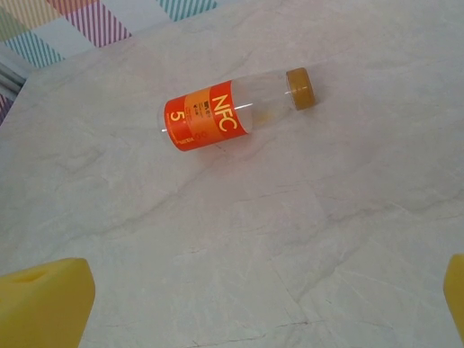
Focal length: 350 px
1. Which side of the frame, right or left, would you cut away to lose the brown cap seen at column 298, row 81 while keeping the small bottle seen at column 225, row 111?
Right.
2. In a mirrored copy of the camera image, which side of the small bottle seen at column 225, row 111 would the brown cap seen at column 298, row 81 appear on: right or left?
Left.
